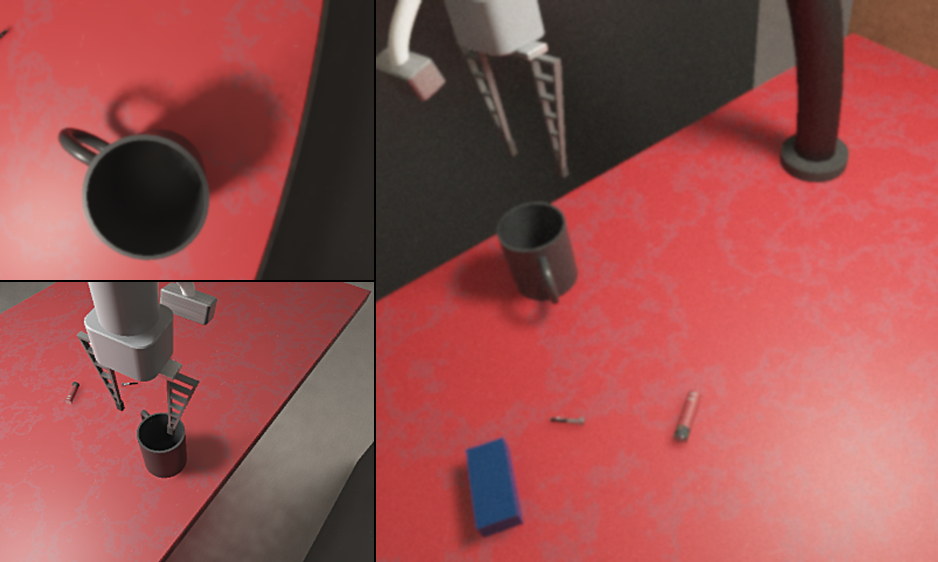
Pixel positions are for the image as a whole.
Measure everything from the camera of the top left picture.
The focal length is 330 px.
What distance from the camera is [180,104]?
10.48 inches

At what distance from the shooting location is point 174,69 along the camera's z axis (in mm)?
265

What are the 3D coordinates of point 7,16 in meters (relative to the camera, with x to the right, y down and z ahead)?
(-0.161, -0.118, 0.264)

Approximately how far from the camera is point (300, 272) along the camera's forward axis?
69.4cm

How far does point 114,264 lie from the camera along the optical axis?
0.277 meters

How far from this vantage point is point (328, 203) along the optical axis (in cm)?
66.2

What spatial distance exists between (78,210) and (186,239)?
0.410 feet

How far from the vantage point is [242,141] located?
0.877 ft

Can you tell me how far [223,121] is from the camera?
266 mm

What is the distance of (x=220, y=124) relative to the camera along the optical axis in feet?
0.875

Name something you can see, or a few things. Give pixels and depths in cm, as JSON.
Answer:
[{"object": "mug", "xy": [141, 190], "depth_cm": 26.8}]

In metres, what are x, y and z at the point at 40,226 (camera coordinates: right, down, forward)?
(-0.133, 0.076, 0.276)
